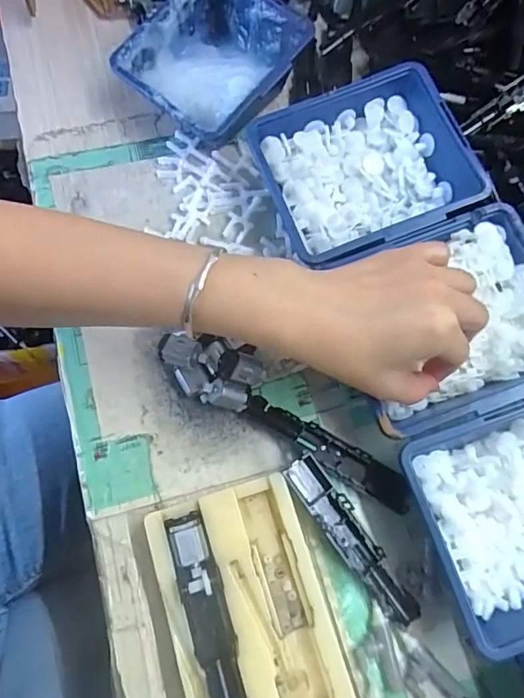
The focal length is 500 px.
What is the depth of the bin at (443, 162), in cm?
37.3
